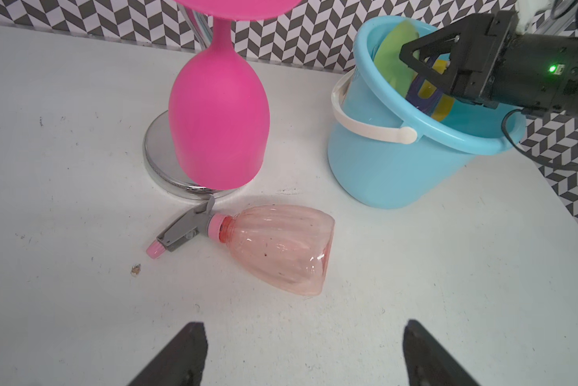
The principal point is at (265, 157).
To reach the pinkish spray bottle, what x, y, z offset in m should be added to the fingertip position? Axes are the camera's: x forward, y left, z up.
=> (0.174, 0.004, -0.027)
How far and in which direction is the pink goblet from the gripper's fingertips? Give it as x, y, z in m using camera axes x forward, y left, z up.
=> (0.086, 0.045, 0.083)
